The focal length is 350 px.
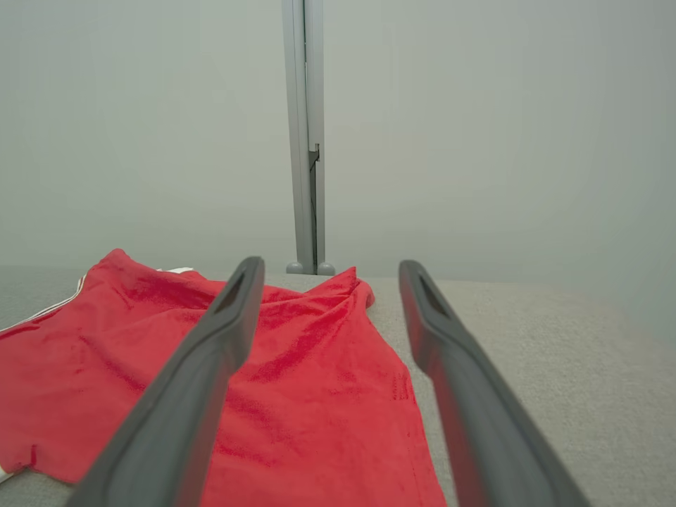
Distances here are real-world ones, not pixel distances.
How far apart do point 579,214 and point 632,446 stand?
53.9 cm

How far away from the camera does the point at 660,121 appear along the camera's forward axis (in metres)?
0.57

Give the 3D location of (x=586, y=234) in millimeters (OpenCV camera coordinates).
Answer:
(486, -37, 666)

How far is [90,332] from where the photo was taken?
320mm

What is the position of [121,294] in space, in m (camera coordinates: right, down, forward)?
(-0.245, 0.046, 0.382)

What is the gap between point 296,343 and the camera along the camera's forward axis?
0.982 ft

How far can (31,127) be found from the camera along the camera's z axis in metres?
0.70

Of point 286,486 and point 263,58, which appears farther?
point 263,58

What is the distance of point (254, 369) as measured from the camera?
0.27m

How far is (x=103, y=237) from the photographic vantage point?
79.0 centimetres

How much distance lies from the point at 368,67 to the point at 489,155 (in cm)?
27.1

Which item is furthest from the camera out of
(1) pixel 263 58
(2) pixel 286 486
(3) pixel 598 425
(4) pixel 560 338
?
(1) pixel 263 58

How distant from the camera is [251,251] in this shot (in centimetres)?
76.1

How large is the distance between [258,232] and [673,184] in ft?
2.64

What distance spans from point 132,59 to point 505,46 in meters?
0.67

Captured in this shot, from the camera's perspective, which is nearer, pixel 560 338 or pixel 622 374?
pixel 622 374

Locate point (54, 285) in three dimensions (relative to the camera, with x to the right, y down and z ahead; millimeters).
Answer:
(-373, 42, 438)

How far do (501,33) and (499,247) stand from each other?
0.38 metres

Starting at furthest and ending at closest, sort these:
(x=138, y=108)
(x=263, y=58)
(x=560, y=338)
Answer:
(x=138, y=108) > (x=263, y=58) > (x=560, y=338)

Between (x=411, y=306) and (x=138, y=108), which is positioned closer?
(x=411, y=306)

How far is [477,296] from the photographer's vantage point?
0.42 m

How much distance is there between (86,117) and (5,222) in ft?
1.27

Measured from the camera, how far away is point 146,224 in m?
0.77
